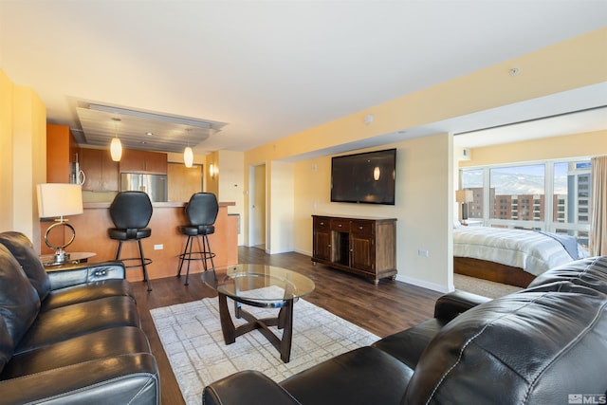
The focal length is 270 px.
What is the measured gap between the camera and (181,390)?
169 centimetres

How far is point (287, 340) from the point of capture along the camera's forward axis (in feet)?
6.49

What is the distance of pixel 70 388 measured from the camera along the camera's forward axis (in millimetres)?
787

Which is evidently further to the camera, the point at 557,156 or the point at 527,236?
the point at 557,156

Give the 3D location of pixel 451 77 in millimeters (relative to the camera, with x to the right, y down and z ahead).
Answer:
(1556, -1312, 2846)

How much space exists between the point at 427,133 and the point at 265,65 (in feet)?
7.46

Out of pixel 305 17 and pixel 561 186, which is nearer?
pixel 305 17

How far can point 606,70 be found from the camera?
2041 mm

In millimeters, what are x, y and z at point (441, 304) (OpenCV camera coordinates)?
(843, 626, 1658)

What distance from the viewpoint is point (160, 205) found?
4.13 metres

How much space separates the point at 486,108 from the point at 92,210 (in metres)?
4.90

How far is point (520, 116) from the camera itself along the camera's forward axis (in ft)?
9.23

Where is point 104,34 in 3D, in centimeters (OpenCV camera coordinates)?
(-155, -131, 212)

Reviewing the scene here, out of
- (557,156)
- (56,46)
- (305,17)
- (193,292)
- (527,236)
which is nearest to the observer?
(305,17)

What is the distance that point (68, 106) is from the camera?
145 inches

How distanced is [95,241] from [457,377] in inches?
177

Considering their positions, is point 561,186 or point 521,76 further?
point 561,186

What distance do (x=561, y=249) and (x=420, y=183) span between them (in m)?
2.24

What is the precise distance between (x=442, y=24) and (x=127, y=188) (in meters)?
6.66

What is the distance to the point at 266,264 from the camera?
5039mm

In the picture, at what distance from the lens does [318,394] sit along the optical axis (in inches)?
39.5

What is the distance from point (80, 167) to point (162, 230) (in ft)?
10.4

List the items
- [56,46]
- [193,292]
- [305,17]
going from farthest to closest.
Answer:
1. [193,292]
2. [56,46]
3. [305,17]
